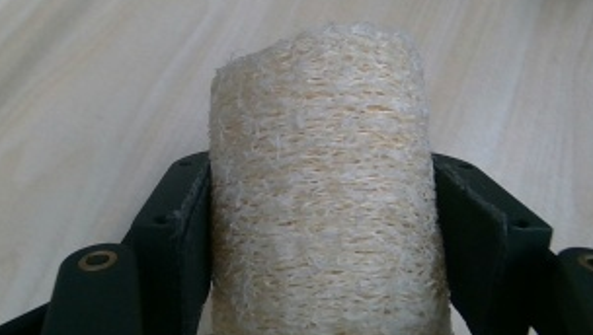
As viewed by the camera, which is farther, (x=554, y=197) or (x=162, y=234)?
(x=554, y=197)

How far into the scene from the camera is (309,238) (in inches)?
2.47

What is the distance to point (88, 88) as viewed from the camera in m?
0.153

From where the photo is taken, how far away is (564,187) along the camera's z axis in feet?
0.511

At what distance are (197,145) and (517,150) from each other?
0.118 metres

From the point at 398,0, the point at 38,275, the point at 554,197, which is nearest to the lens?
the point at 38,275

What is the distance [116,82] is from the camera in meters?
0.155

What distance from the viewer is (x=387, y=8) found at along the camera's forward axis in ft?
0.579

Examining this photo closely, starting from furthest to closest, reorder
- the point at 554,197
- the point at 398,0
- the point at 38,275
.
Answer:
the point at 398,0
the point at 554,197
the point at 38,275

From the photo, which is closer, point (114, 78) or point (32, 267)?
point (32, 267)

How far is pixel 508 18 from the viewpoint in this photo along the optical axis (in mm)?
179

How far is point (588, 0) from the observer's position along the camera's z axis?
0.186m

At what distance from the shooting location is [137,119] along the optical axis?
0.495ft

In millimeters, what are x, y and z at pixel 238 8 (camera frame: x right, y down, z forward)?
(-23, -65, 170)

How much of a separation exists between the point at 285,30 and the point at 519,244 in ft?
0.424

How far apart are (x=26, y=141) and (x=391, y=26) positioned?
0.476 feet

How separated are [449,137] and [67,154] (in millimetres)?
138

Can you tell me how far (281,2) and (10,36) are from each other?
0.107 metres

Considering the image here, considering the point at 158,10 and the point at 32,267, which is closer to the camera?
the point at 32,267

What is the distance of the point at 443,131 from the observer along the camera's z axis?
16.0cm

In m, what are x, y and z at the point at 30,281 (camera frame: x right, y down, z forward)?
(-0.084, 0.036, 0.131)

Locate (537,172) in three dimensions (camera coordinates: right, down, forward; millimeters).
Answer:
(88, 2, 157)

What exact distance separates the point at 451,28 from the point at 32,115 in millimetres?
166
